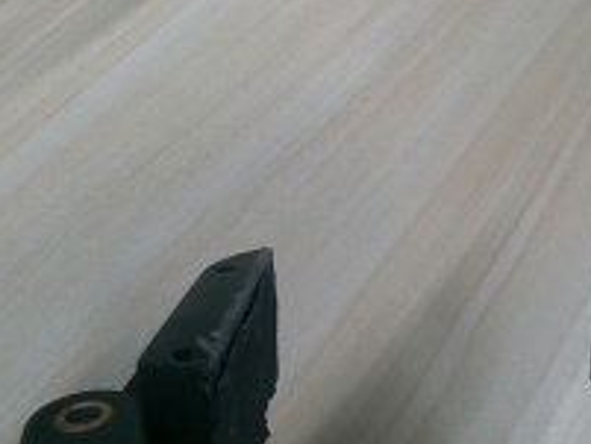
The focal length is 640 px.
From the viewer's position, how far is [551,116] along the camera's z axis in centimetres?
17.0

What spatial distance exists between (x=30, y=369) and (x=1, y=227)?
0.033 meters

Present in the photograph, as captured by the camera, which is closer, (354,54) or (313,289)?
(313,289)

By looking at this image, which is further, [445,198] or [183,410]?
[445,198]

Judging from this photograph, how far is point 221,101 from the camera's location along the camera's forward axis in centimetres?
16.6

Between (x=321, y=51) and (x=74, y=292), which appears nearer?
(x=74, y=292)

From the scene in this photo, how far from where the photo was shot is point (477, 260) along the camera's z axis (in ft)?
0.494

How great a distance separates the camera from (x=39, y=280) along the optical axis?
144 millimetres

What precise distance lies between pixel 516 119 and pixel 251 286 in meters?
0.111

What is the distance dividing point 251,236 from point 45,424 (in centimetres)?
8.6

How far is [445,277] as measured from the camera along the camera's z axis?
0.148m

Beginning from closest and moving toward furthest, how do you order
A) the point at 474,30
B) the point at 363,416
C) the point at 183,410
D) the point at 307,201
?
the point at 183,410 < the point at 363,416 < the point at 307,201 < the point at 474,30

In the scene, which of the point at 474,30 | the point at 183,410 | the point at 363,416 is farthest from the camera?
the point at 474,30

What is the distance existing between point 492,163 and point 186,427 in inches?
4.66

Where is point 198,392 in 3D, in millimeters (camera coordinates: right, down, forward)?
(-10, 18, 69)

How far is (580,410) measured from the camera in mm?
136

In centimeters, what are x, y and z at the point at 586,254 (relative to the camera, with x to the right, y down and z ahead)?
(7.3, 0.8, 15.3)

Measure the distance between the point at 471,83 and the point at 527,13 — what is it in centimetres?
3.4

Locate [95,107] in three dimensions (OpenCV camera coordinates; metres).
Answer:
(-0.047, -0.027, 0.163)

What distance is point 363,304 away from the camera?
0.145 m

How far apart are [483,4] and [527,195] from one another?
63mm

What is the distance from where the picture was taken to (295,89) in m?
0.169

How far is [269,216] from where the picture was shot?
0.153 meters
